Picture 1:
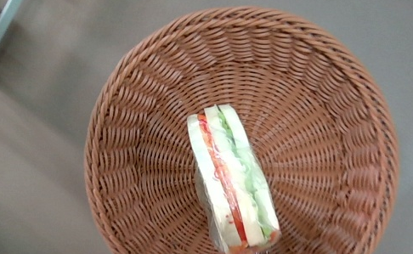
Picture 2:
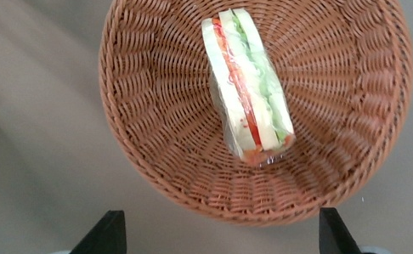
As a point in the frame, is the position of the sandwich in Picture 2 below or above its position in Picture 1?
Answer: above
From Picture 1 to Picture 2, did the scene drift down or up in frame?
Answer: up
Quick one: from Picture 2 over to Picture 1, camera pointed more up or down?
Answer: up
